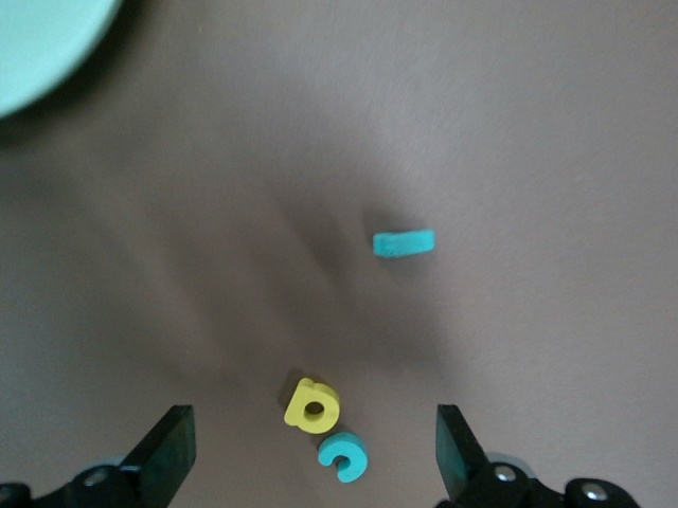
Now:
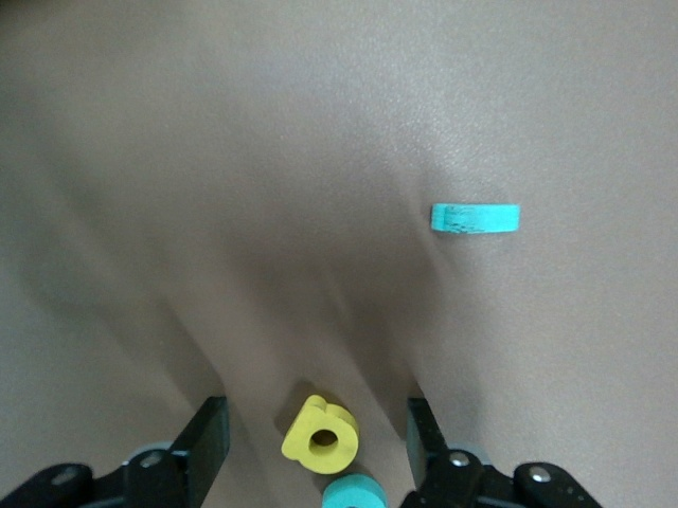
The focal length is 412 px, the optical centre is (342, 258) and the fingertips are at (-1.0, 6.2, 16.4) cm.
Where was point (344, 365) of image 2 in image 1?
[324, 354]
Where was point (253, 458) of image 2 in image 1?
[263, 427]
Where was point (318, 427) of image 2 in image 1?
[308, 400]
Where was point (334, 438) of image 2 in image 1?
[321, 407]
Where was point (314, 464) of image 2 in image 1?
[308, 427]
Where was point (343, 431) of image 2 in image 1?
[328, 401]
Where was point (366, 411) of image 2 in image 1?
[344, 385]
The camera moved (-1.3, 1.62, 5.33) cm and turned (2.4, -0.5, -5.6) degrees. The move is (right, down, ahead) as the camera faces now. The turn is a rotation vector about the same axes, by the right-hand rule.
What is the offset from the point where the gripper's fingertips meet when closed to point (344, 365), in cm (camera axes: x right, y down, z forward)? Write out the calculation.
Same point in image 1: (324, 354)
Lens distortion: small
Without the rotation = (324, 354) rotated by (-2.4, 0.5, 5.6) degrees = (317, 370)
Disparity in x = 317 - 344 = -27 px
Pixels from centre = 317 - 342 = -25 px
Depth = (focal length * move right - pixels from centre * move ahead) / disparity = (412 * (-1.3) - (-25) * 5.33) / (-27) = (-535.6 - (-133.25)) / (-27) = -402.35 / (-27) = 14.9 cm
Right of the camera = (x - centre x) * depth / focal length = (344 - 342) * 14.9 / 412 = 0.1 cm
Down from the camera = (y - centre y) * depth / focal length = (365 - 258) * 14.9 / 412 = 3.9 cm
From the fingertips = (right, down, depth) - fingertips = (0.1, 3.9, 14.9) - (-1.0, 6.2, 16.4) = (1.1, -2.3, -1.5) cm
Would closing now pinch that exact spot? no
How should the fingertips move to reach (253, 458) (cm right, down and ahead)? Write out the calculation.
Same point in image 1: (263, 427)
Lens distortion: small
Without the rotation = (263, 427) rotated by (-2.4, 0.5, 5.6) degrees = (248, 439)
Disparity in y = 439 - 458 = -19 px
Pixels from centre = 439 - 258 = 181 px
Depth = (focal length * move down - pixels from centre * move ahead) / disparity = (412 * 1.62 - 181 * 5.33) / (-19) = (667.44 - 964.73) / (-19) = -297.29 / (-19) = 15.6 cm
Right of the camera = (x - centre x) * depth / focal length = (253 - 342) * 15.6 / 412 = -3.4 cm
Down from the camera = (y - centre y) * depth / focal length = (458 - 258) * 15.6 / 412 = 7.6 cm
From the fingertips = (right, down, depth) - fingertips = (-3.4, 7.6, 15.6) - (-1.0, 6.2, 16.4) = (-2.4, 1.4, -0.8) cm
Would closing now pinch that exact spot? maybe
